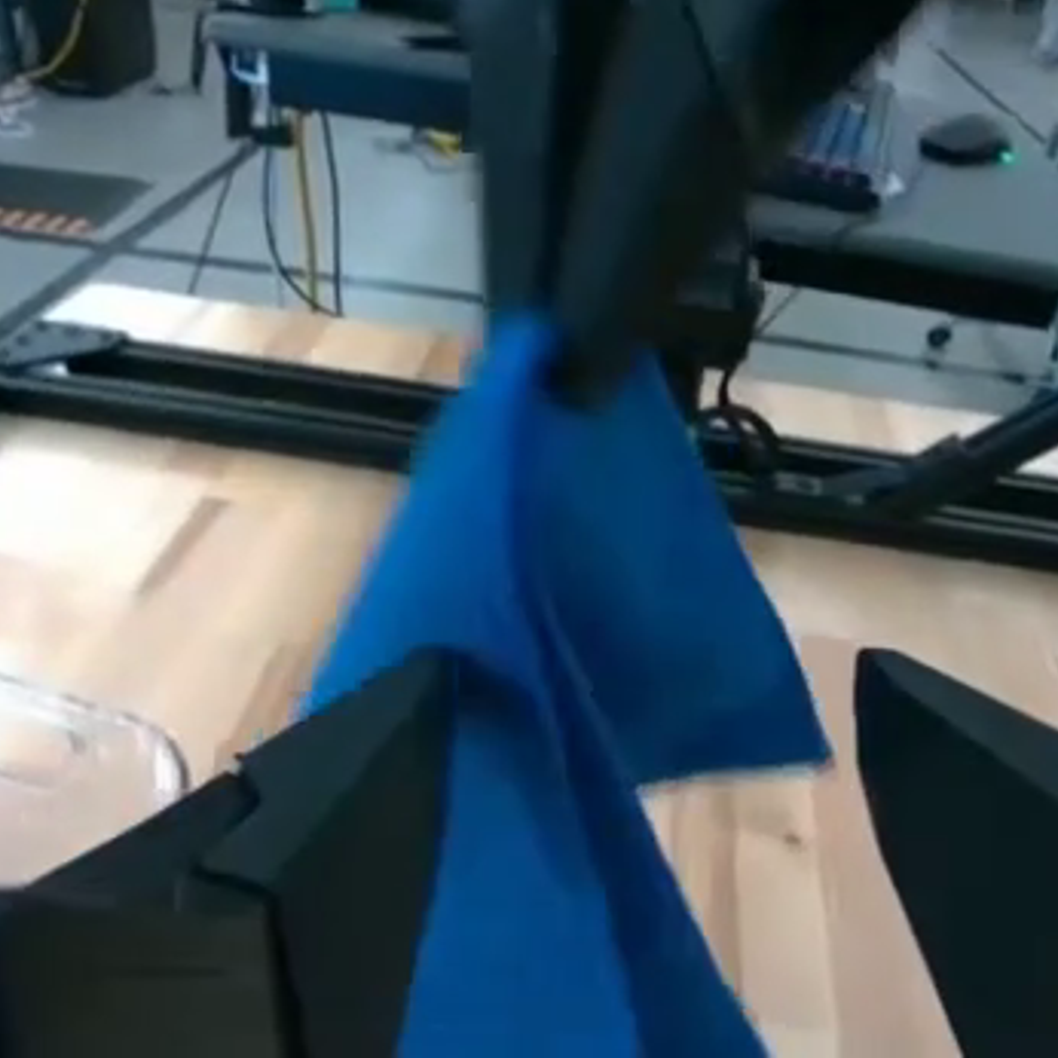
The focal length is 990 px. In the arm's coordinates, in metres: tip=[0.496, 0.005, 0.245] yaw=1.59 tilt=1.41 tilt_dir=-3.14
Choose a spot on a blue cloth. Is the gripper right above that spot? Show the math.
Blue cloth: at (561, 564)
Going straight down, the gripper lands at: (645, 744)
Gap right in the image ≈ -0.012 m
Gap up in the image ≈ 0.009 m
Image right, in the arm's axes = (cos(yaw), sin(yaw)) = (cos(1.59), sin(1.59)) = (-0.019, 1.000)
Image up, in the arm's axes = (-sin(yaw), cos(yaw)) = (-1.000, -0.019)
Move = gap right × image right + gap up × image up = -0.012 × (-0.019, 1.000) + 0.009 × (-1.000, -0.019) = (-0.009, -0.012) m
Goal = tip + move = (0.496, 0.005) + (-0.009, -0.012) = (0.487, -0.007) m
Length of the move = √((-0.009)² + (-0.012)²) = 0.015 m
Lined up (within 0.02 m)? 0.015 < 0.02, so yes
